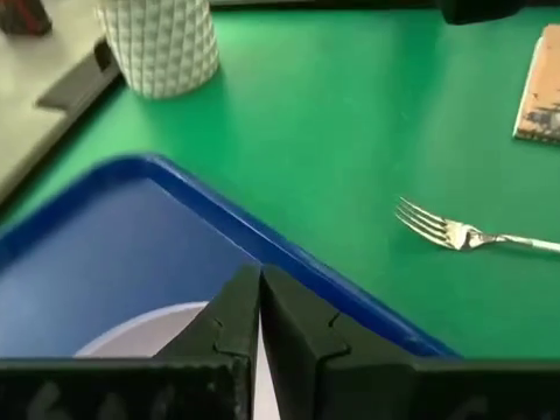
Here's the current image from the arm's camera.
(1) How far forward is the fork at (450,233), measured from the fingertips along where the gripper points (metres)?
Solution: ~0.18 m
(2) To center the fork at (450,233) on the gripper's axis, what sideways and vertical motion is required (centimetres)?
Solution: Right 17 cm; down 6 cm
